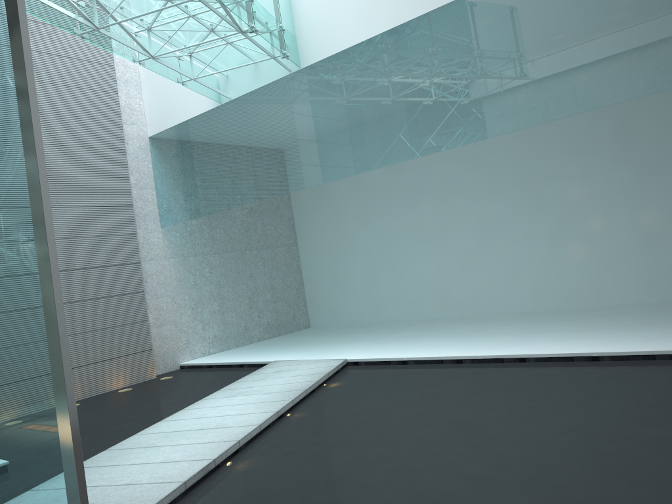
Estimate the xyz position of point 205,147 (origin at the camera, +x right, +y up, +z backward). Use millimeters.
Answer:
(-1393, 899, -6188)

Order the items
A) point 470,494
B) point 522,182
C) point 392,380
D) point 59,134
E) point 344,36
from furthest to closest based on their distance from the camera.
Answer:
point 522,182
point 59,134
point 344,36
point 392,380
point 470,494

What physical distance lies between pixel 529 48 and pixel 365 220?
4.01 m

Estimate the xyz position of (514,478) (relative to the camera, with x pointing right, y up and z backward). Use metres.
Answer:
(0.67, -0.92, -2.17)

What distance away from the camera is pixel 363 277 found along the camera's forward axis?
782cm

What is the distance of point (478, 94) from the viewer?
4.27 meters

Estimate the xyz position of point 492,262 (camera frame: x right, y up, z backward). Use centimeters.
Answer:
(180, -35, -668)

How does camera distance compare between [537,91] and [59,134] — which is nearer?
[537,91]

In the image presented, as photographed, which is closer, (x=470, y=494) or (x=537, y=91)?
(x=470, y=494)

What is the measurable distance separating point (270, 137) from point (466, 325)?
2810mm

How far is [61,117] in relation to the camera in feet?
19.1

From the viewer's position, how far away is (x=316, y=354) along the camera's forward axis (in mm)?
5683

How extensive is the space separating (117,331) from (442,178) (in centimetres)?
403

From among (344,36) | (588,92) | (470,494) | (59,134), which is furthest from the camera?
(59,134)

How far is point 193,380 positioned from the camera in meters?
5.63

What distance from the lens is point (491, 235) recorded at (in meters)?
6.67

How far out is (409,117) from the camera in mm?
4634

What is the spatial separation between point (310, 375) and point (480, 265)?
116 inches

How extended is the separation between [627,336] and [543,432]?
1.98 meters

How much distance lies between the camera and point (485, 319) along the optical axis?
6312 millimetres

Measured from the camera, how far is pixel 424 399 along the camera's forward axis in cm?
353

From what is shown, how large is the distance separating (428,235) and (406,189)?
2.14 ft

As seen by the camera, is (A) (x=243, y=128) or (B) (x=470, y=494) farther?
(A) (x=243, y=128)
